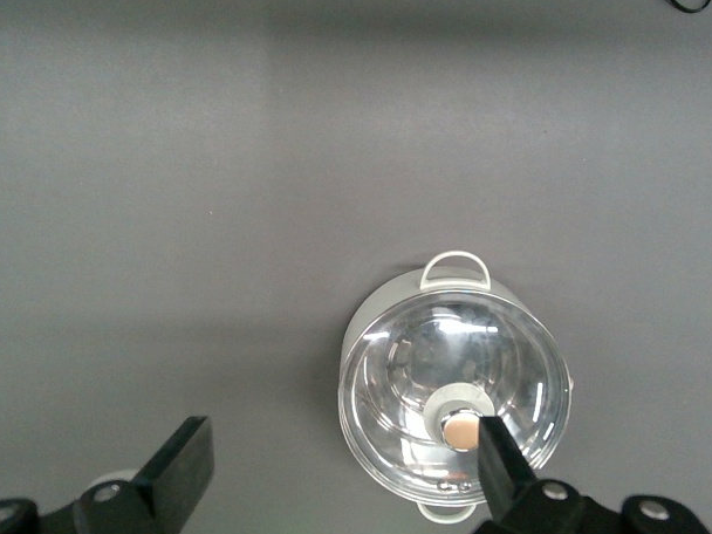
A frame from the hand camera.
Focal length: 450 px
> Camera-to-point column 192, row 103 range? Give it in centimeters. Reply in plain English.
Point column 192, row 103 sits 54.9 centimetres from the camera.
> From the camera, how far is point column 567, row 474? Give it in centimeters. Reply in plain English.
In this image, the depth of point column 567, row 474 is roughly 61.5 centimetres.
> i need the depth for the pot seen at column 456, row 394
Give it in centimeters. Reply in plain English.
The estimated depth of the pot seen at column 456, row 394 from the camera is 41.9 centimetres.
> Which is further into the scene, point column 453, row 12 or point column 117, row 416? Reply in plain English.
Measured from the camera, the farther of point column 453, row 12 and point column 117, row 416 is point column 117, row 416.
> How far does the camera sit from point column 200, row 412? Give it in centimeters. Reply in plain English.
The estimated depth of point column 200, row 412 from the camera is 61.3 centimetres.
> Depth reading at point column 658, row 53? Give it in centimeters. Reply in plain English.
From the lens, point column 658, row 53 is about 52.5 centimetres away.
